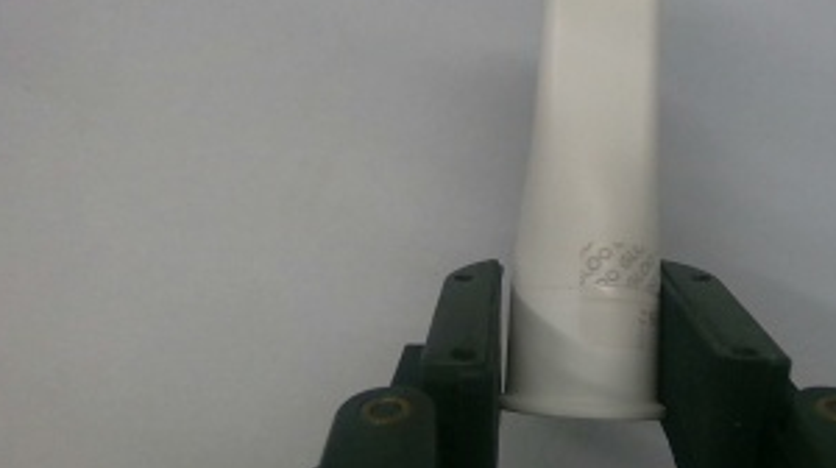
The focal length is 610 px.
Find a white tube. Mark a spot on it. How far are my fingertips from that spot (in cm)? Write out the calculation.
Where the fingertips would meet: at (558, 308), depth ≈ 11.2 cm
White tube: at (581, 374), depth ≈ 8.4 cm
Ahead = object depth - fingertip depth = 8.4 - 11.2 = -2.8 cm
Right of the fingertips ≈ 0.1 cm
Down from the fingertips ≈ 0.8 cm
Straight-line distance = sqrt(ahead^2 + right^2 + down^2) = sqrt((-2.8)^2 + 0.1^2 + 0.8^2) = 2.9 cm
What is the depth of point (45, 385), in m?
0.137
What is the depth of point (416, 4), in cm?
14.4
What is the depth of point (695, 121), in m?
0.134
